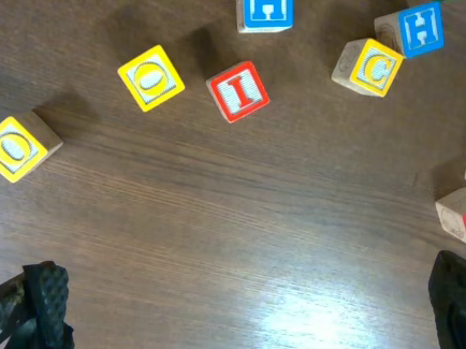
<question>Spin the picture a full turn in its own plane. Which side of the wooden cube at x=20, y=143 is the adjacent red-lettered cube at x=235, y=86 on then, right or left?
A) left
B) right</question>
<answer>B)</answer>
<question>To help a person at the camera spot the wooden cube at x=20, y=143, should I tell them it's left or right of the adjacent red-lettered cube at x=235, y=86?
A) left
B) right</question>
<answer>A)</answer>
